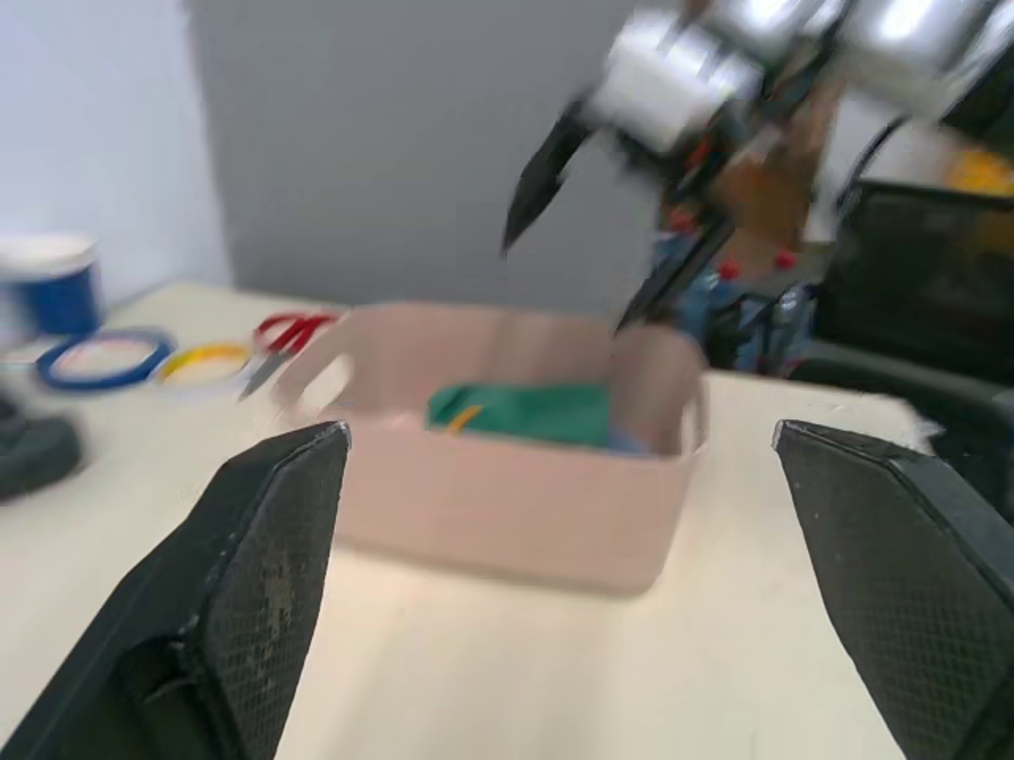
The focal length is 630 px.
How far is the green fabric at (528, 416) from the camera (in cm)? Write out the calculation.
True span ≈ 12.0 cm
Opposite edges: (430, 416), (609, 416)
Span in the image = 609 - 430 = 179 px
Depth = focal length × true span / span in the image = 630 × 12.0 / 179 = 42.2 cm
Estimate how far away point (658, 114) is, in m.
0.257
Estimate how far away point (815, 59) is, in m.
0.280
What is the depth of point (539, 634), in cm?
32.2
